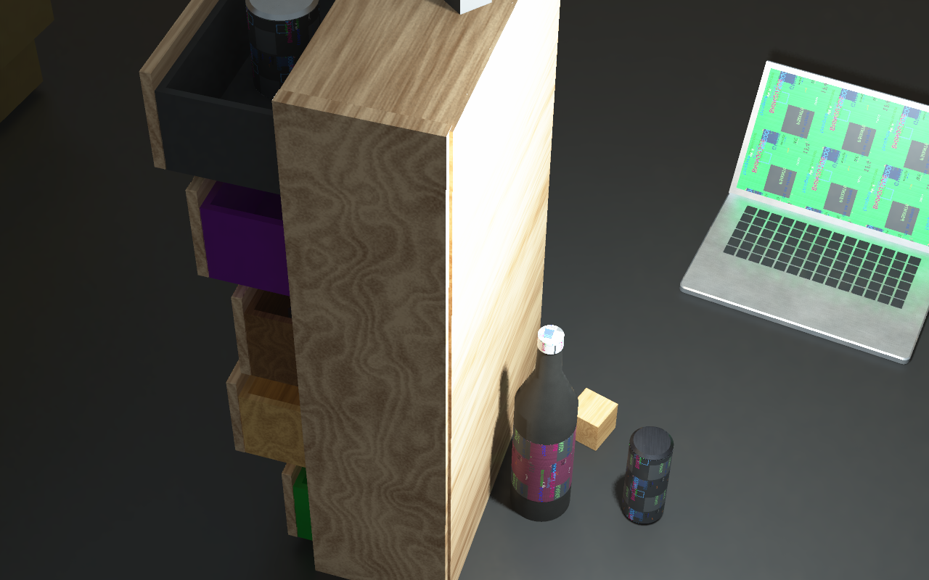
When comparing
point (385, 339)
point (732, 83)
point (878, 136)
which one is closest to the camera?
point (385, 339)

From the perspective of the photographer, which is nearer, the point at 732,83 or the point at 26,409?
the point at 26,409

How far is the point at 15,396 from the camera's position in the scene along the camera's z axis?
221.4 cm

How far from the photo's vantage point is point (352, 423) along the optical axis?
1.80 meters

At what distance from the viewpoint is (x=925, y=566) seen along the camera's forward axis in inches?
80.09

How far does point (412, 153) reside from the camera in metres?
1.50

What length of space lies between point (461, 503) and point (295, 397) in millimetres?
245

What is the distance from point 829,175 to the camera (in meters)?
2.44

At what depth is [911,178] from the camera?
2.40m

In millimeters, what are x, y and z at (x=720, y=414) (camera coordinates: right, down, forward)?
(339, 165, 2204)

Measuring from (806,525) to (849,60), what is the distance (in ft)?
3.20

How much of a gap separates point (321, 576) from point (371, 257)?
1.844ft

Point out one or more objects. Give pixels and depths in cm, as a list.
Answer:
- bottle (543, 434): 195.7 cm
- laptop (826, 215): 245.1 cm

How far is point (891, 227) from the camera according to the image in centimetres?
242.0

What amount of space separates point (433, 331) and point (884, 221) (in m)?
1.01

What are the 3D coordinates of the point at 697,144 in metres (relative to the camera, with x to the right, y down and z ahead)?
(0.364, -0.227, 2.593)

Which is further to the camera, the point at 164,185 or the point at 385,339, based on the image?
the point at 164,185

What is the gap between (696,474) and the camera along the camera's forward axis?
6.994 ft
